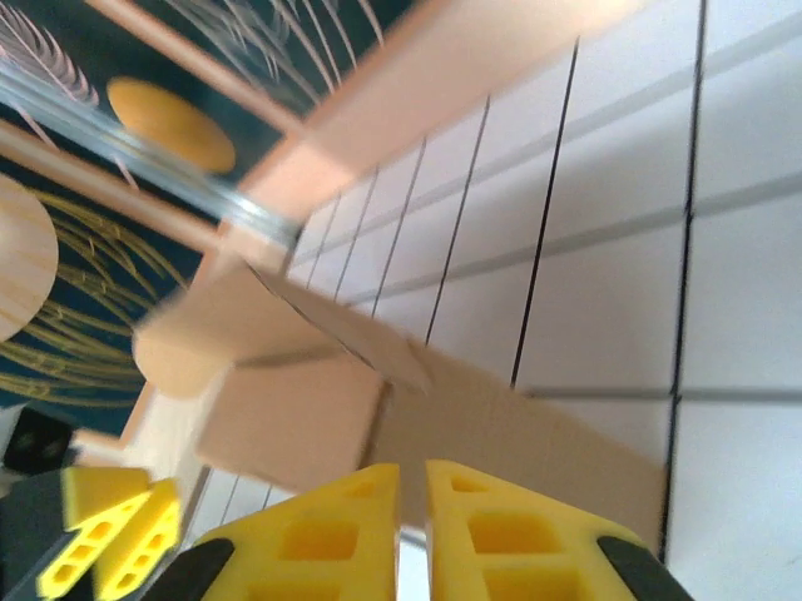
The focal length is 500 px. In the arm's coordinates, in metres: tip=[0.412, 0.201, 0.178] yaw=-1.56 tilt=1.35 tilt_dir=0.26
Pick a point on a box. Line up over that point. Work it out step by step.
Box: pixel (301, 420)
Going straight down, the gripper lands: below the image
Gap right in the image ≈ -0.068 m
Gap up in the image ≈ 0.051 m
Image right, in the arm's axes = (cos(yaw), sin(yaw)) = (cos(-1.56), sin(-1.56)) = (0.011, -1.000)
Image up, in the arm's axes = (-sin(yaw), cos(yaw)) = (1.000, 0.011)
Move = gap right * image right + gap up * image up = -0.068 * (0.011, -1.000) + 0.051 * (1.000, 0.011) = (0.050, 0.069) m
Target = tip + move = (0.412, 0.201) + (0.050, 0.069) = (0.462, 0.270) m
Distance to move = sqrt(0.050^2 + 0.069^2) = 0.085 m
Lined up before the move (within 0.02 m)? 0.085 >= 0.02, so no
